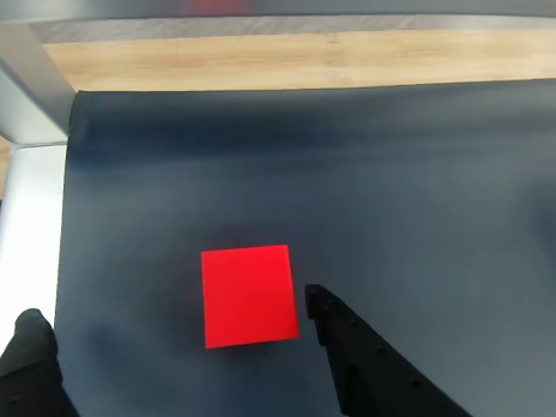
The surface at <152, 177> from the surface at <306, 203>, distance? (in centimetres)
7.8 cm
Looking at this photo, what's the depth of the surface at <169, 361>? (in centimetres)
18.0 cm
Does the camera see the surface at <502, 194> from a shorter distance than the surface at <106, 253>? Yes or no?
no
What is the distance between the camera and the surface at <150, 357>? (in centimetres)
18.0 cm
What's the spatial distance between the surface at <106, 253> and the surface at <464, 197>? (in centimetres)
18.1 cm
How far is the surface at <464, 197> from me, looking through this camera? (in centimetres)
22.1 cm
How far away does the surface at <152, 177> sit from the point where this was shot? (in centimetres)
20.6 cm
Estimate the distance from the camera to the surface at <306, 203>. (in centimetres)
21.0 cm
